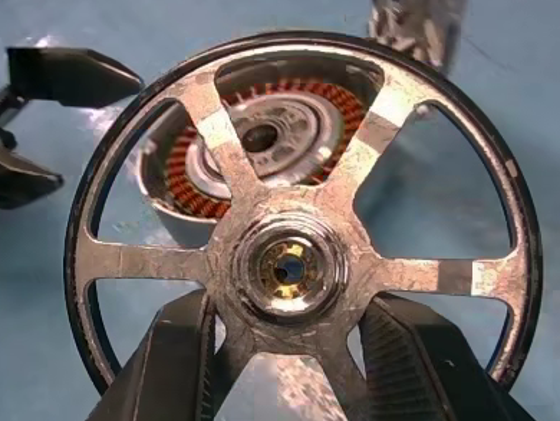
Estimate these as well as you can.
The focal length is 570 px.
Tell me the distance between the camera and the housing located at x=267, y=144.
A. 0.112 metres
B. 0.029 metres
C. 0.057 metres
D. 0.218 metres
=> D
From the camera, how far is the rotor located at x=296, y=266?
A. 0.096 metres
B. 0.161 metres
C. 0.271 metres
D. 0.457 metres
=> A
I want to know how far the point at x=138, y=420 is from the camera.
A. 0.163 metres
B. 0.263 metres
C. 0.102 metres
D. 0.063 metres
=> D
How far away from the viewer does the point at x=556, y=39 sit?
A. 0.160 metres
B. 0.264 metres
=> B
